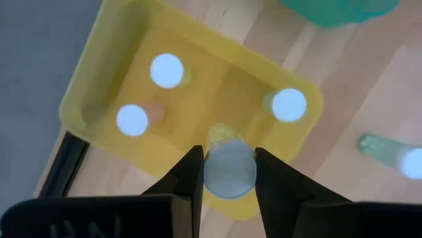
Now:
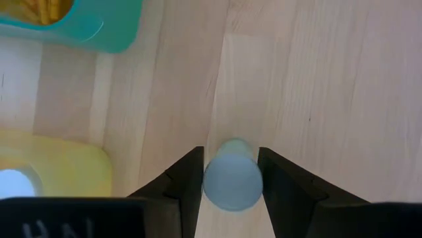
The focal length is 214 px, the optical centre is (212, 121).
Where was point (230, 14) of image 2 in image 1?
[410, 31]
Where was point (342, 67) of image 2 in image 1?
out of view
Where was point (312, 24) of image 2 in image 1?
out of view
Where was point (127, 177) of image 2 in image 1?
hidden
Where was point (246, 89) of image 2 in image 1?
[396, 87]
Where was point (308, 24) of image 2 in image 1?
out of view
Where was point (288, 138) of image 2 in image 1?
[408, 127]
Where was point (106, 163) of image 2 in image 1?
hidden
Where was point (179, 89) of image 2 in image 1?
[352, 71]
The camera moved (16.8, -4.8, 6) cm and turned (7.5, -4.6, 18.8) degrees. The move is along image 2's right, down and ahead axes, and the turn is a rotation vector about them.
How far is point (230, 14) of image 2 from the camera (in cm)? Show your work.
Same point in image 1: (410, 31)
Lens distortion: small
Corrected for the turn = (410, 31) rotated by (-7.5, 4.6, -18.8) degrees = (393, -4)
Shift in x = 393 − 230 = 163 px
Pixels from centre = 393 − 212 = 181 px
Depth = (focal length × move right − pixels from centre × move ahead) ÷ shift = (214 × 16.8 − 181 × 6) ÷ 163 = (3595.2 − 1086) ÷ 163 = 2509.2 ÷ 163 = 15.4 cm
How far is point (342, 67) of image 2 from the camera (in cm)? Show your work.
Same point in image 1: out of view, so can't triangulate
Depth by eye ≈ 14.5 cm
